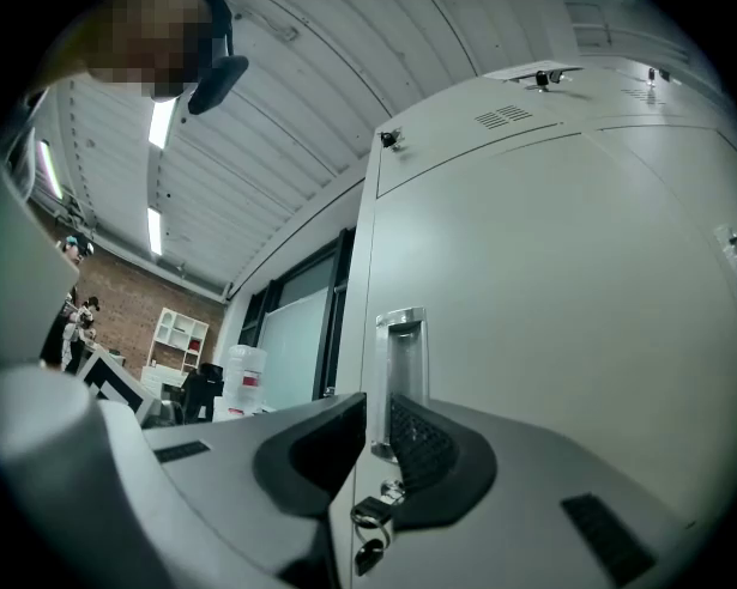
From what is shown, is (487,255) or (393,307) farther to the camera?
(393,307)

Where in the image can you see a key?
[368, 520]

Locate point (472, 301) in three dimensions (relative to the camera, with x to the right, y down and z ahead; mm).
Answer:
(66, 4, 105)

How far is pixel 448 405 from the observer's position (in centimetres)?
9.9

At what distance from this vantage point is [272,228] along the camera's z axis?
2179mm

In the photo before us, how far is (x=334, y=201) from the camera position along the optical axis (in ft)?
5.247

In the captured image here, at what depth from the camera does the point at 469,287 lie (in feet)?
0.360

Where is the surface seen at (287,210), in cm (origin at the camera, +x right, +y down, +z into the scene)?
(-95.8, -99.6, 193.8)

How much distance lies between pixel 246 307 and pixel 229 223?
1.610 m

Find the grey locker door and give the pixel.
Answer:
(551, 303)

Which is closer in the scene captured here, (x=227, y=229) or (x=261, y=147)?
(x=261, y=147)

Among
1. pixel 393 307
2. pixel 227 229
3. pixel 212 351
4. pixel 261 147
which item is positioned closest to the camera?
pixel 393 307

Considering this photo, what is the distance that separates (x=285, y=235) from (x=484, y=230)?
230.8cm

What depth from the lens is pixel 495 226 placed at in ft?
0.368

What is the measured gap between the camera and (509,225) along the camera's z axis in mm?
105

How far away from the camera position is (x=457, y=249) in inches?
4.98

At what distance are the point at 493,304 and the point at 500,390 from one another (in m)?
0.050

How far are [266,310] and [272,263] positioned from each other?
68.8 centimetres

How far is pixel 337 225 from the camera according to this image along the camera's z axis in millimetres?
1784
